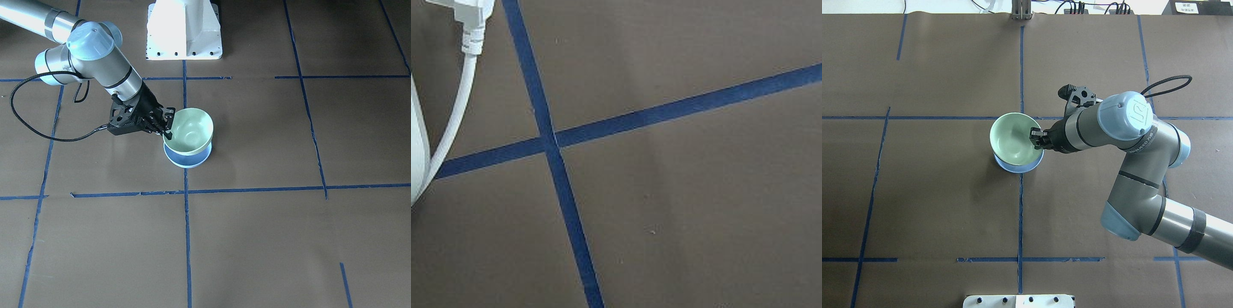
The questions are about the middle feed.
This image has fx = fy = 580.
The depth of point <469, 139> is 0.368m.
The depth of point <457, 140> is 0.369m.
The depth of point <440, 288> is 0.386m.
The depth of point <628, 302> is 0.363m.
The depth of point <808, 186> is 0.331m.
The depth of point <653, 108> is 0.343m.
